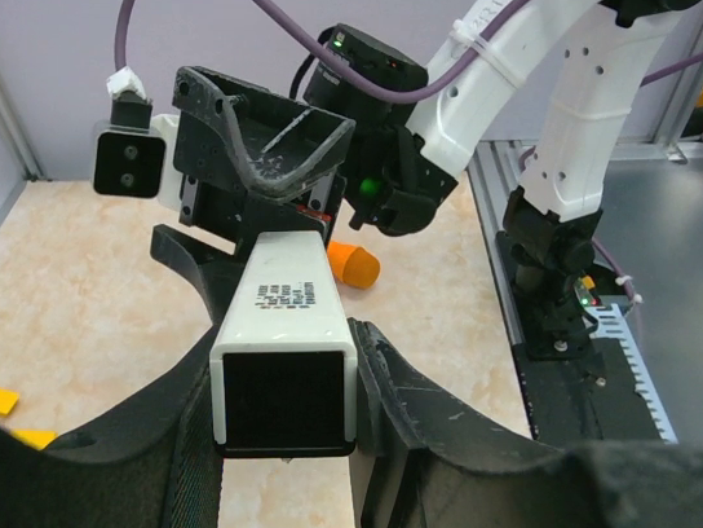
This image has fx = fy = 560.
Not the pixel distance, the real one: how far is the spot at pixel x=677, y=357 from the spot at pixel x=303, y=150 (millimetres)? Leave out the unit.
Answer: 544
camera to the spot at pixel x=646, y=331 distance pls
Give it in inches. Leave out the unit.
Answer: 25.7
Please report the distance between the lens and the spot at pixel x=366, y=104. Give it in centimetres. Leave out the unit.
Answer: 35.3
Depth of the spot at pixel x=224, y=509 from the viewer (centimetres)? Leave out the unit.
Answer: 51.1
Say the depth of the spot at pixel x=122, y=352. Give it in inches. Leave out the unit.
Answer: 25.0
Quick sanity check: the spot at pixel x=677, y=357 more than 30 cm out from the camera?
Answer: yep
